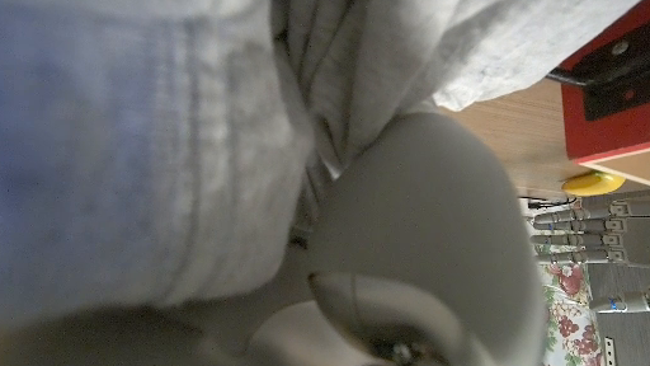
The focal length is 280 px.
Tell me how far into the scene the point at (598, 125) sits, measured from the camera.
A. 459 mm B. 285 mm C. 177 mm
C
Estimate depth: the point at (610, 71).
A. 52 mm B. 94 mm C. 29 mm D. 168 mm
D
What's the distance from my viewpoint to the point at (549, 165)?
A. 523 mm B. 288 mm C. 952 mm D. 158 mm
A
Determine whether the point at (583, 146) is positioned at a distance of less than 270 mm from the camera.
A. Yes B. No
A
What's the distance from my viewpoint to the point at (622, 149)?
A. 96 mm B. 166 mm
B
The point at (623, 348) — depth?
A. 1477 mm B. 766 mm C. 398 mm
A
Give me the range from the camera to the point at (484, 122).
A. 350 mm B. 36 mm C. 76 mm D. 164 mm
A
